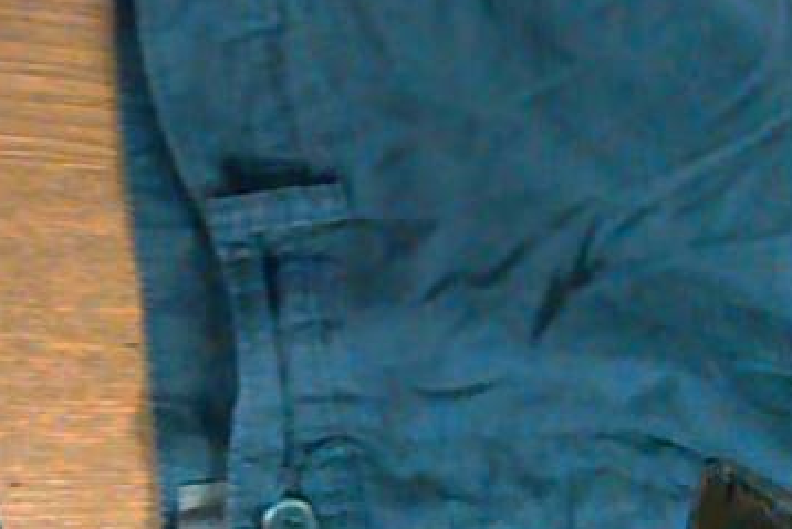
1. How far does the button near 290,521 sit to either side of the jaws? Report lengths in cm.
About 1.8 centimetres to the left.
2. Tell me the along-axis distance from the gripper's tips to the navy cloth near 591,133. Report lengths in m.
0.170 metres in the pointing direction.
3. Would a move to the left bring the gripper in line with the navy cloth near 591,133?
nope
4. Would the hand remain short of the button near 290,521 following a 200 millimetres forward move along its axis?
nope
